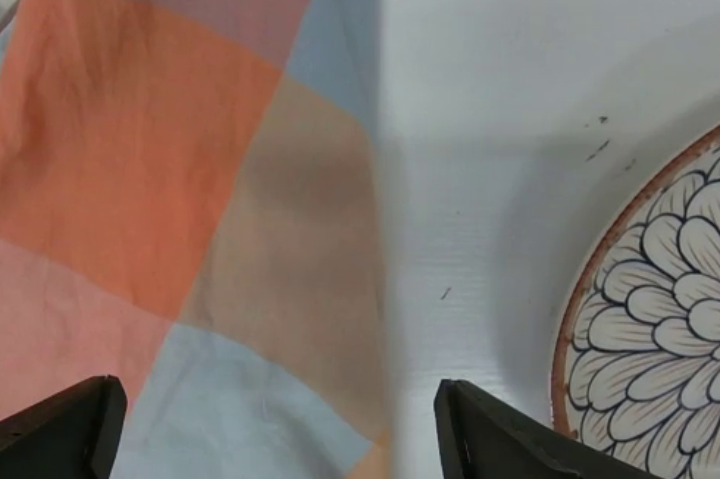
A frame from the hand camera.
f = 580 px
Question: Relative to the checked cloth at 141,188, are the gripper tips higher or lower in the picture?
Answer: lower

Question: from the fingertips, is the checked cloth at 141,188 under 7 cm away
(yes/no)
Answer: no

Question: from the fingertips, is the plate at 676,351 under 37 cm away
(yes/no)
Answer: yes

